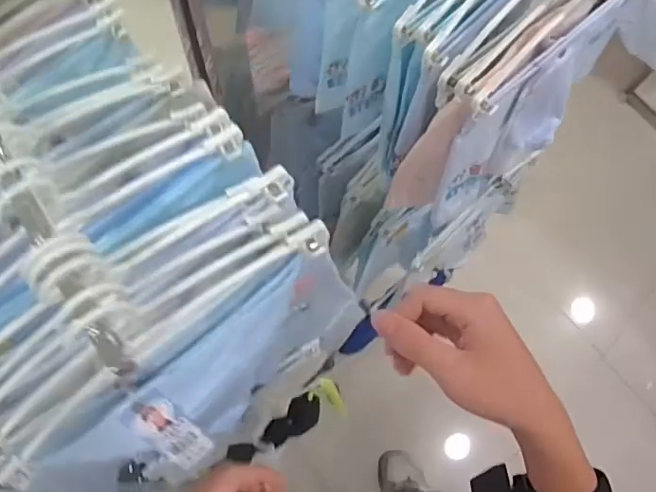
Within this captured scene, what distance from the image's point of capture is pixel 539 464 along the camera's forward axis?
1.168ft

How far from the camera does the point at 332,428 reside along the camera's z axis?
1.530 meters

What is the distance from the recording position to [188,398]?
1.271ft

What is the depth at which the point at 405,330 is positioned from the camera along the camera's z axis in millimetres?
362

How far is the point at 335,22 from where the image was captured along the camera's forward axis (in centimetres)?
49.9

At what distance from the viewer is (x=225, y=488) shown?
1.271 ft

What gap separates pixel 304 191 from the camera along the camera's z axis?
33.79 inches

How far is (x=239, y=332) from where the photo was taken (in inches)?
14.64

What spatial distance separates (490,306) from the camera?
0.361m
